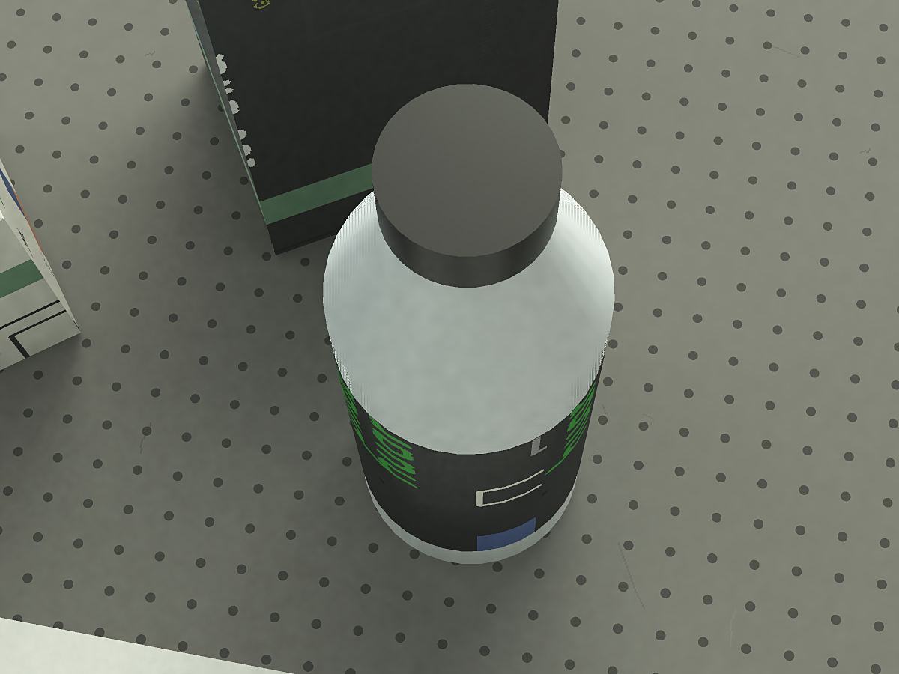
What is the distance between the camera and the bottle at pixel (469,325)?
Approximately 27.3 cm.
What is the distance between the camera and pixel (623,556)?
Approximately 40.4 cm.
What is the distance between the camera and pixel (392,558)?
Approximately 40.5 cm.
What is the distance between the camera and pixel (286,631)?
Approximately 39.9 cm.
